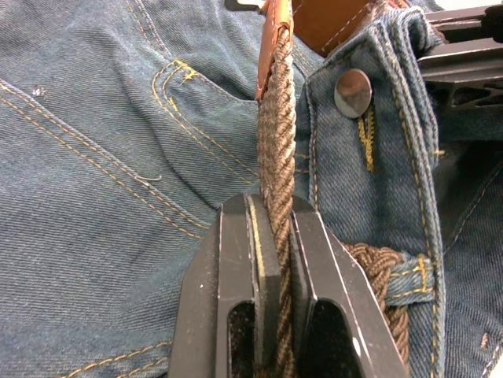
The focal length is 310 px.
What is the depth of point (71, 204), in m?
0.13
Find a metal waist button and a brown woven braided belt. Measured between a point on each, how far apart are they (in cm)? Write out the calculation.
Metal waist button: pixel (352, 92), depth ≈ 10.1 cm
Brown woven braided belt: pixel (276, 142), depth ≈ 7.7 cm
Difference in the image plane ≈ 3.4 cm
Depth difference = 10.1 − 7.7 = 2.4 cm
Straight-line distance = √(difference in the image plane² + depth difference²) = √(3.4² + 2.4²) = 4.2 cm
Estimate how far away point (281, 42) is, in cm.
8.1
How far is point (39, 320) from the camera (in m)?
0.11
